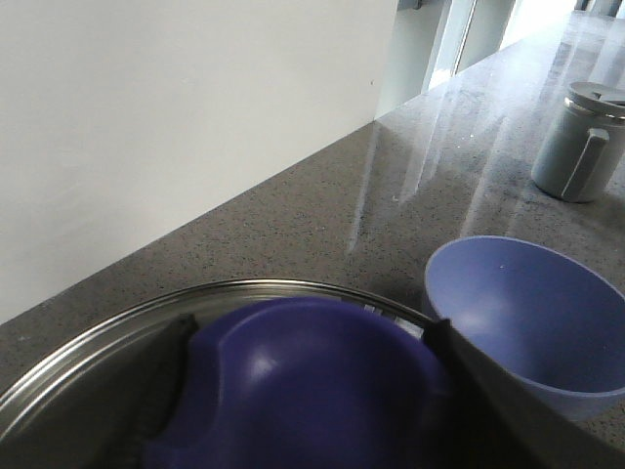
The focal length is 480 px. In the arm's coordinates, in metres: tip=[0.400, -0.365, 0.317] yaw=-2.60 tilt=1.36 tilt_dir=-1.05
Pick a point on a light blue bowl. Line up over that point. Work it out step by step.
Light blue bowl: at (525, 303)
Going straight down, the gripper lands at: (311, 351)
Error right in the picture ≈ 0.190 m
Error up in the picture ≈ 0.208 m
Picture right, in the arm's axes = (cos(yaw), sin(yaw)) = (cos(-2.60), sin(-2.60)) = (-0.857, -0.516)
Picture up, in the arm's axes = (-sin(yaw), cos(yaw)) = (0.516, -0.857)
Move = error right × picture right + error up × picture up = 0.190 × (-0.857, -0.516) + 0.208 × (0.516, -0.857) = (-0.056, -0.276) m
Target = tip + move = (0.400, -0.365) + (-0.056, -0.276) = (0.344, -0.641) m
Length of the move = √((-0.056)² + (-0.276)²) = 0.282 m
Lined up before moving (within 0.02 m)? 0.282 ≥ 0.02, so no
